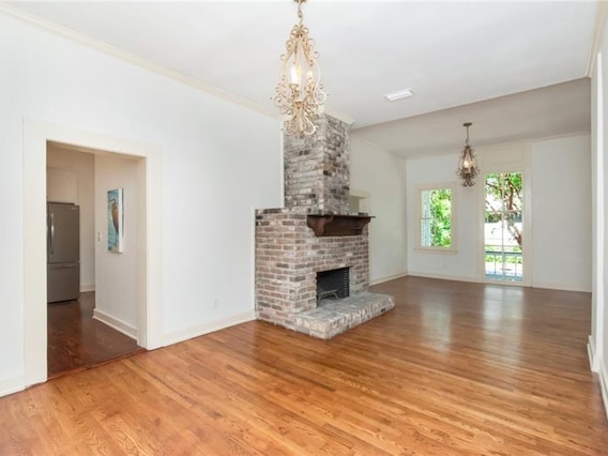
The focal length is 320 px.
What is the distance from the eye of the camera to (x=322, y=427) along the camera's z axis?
211 centimetres

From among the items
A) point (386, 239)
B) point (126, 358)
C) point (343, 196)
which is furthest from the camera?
point (386, 239)

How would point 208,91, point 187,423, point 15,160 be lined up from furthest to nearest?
point 208,91 → point 15,160 → point 187,423

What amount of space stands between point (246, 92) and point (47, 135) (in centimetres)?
222

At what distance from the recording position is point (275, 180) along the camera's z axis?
16.2 ft

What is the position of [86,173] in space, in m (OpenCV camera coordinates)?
(-4.56, -1.13, 6.73)

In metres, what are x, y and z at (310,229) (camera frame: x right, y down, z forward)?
(0.10, 0.02, 4.36)

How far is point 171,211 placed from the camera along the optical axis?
3.66m

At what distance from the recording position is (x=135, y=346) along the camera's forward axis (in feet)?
11.7

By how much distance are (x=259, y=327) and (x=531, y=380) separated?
300cm

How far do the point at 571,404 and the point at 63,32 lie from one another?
515 centimetres

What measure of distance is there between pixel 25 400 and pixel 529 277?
27.5 feet

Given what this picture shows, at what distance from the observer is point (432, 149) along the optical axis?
7.62m

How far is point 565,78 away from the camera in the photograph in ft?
12.0

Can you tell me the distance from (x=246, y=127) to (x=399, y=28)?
2.40 meters

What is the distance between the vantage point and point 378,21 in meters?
2.67

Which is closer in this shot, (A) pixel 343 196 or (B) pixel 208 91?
(B) pixel 208 91

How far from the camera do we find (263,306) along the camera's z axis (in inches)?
178

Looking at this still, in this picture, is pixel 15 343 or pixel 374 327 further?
pixel 374 327

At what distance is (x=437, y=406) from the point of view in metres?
2.35

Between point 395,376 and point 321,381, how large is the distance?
2.21ft

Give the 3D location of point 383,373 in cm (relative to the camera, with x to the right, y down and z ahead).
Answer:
(73, 133, 290)

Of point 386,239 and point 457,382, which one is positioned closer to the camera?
point 457,382
